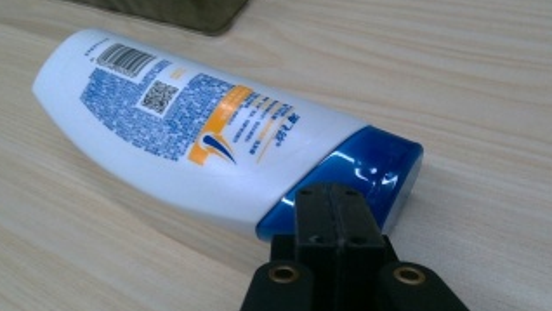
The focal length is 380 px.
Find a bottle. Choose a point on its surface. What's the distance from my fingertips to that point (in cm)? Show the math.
Where the fingertips would meet: pixel (317, 206), depth: about 11.2 cm
Bottle: pixel (217, 143), depth: about 13.3 cm
Forward = object depth - fingertip depth = 13.3 - 11.2 = 2.1 cm
Right of the fingertips: about -3.3 cm
Down from the fingertips: about -2.1 cm
Total distance = sqrt(forward^2 + right^2 + down^2) = sqrt(2.1^2 + (-3.3)^2 + (-2.1)^2) = 4.4 cm
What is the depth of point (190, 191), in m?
0.136
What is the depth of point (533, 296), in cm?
12.3
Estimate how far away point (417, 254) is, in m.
0.136
